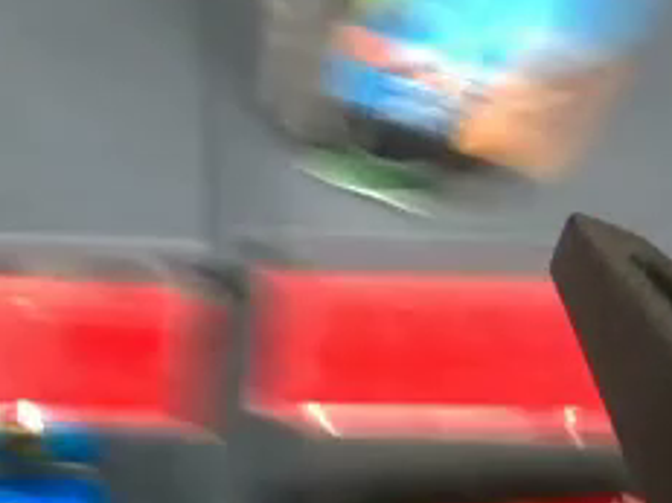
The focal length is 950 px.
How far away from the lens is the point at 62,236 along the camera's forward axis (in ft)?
0.751

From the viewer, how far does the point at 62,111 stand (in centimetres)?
25.2

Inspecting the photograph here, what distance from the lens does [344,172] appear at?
0.850 feet

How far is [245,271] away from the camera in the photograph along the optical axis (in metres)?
0.241

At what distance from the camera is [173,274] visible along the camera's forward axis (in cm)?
23.7

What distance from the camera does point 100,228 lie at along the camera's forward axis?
0.232 meters

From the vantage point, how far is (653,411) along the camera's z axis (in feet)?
0.361
